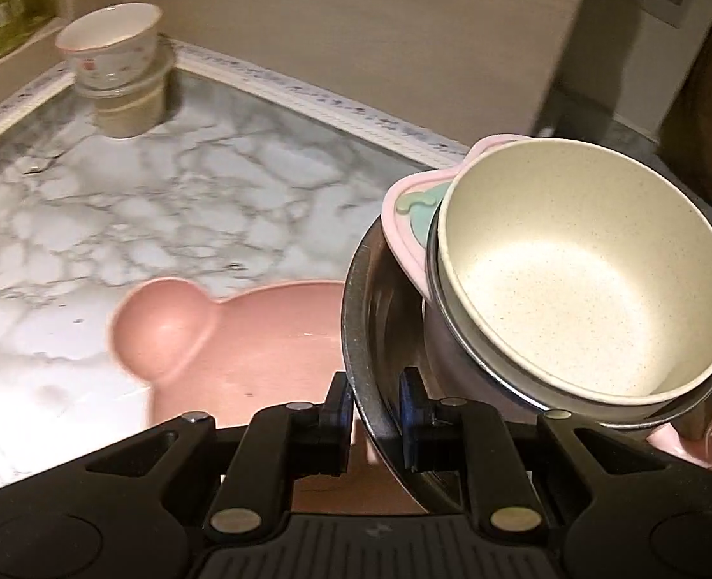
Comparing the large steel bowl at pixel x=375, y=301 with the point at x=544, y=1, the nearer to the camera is the large steel bowl at pixel x=375, y=301.
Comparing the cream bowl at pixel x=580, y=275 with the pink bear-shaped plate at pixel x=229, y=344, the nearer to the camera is the cream bowl.
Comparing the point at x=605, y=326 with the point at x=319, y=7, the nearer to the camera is the point at x=605, y=326.
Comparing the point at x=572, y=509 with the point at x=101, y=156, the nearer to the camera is the point at x=572, y=509.
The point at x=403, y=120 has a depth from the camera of 40.2 centimeters.
